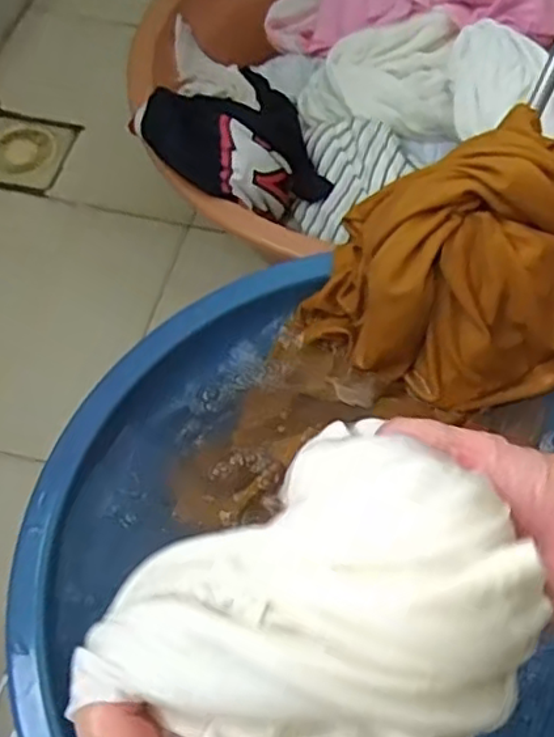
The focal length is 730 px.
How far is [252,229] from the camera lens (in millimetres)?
604

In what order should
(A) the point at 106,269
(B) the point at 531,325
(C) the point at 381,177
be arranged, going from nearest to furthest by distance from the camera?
(B) the point at 531,325
(C) the point at 381,177
(A) the point at 106,269

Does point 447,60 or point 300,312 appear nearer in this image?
point 300,312

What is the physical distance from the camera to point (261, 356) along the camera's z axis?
1.853 ft

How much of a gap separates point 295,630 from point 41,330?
23.05 inches

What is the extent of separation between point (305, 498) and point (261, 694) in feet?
0.23

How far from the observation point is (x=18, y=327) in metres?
0.76

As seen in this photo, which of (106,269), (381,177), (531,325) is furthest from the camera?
(106,269)

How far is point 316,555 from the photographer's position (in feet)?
0.79

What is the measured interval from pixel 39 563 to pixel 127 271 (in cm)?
40.2

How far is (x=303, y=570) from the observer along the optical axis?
0.24 m

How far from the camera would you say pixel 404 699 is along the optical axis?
0.23 meters

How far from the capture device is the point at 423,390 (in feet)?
1.77

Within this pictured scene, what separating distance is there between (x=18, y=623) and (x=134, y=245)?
0.47 meters

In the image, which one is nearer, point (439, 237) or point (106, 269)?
point (439, 237)

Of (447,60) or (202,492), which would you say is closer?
(202,492)

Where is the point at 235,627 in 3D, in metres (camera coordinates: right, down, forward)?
(-0.014, 0.086, 0.236)

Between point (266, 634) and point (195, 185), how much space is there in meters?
0.46

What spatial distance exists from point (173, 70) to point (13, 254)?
0.814ft

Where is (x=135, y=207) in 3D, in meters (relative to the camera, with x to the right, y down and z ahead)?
(-0.152, -0.172, 0.835)

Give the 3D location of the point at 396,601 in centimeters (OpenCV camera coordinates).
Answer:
(3.9, 7.6, 23.1)

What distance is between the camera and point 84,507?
0.48 meters

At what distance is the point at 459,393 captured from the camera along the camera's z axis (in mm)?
537
